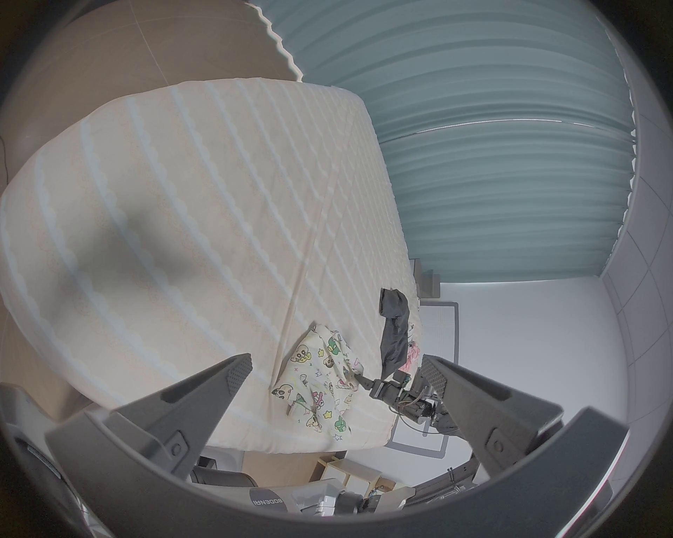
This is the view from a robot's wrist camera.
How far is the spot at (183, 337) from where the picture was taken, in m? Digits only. 0.187
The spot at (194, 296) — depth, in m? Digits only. 0.207
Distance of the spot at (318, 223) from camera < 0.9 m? Yes
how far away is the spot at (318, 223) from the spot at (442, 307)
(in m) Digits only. 1.902
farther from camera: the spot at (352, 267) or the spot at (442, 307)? spot at (442, 307)
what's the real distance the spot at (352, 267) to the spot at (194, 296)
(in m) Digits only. 0.474
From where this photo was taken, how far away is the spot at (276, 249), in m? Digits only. 0.339
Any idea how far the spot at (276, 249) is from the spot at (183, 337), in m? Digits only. 0.217
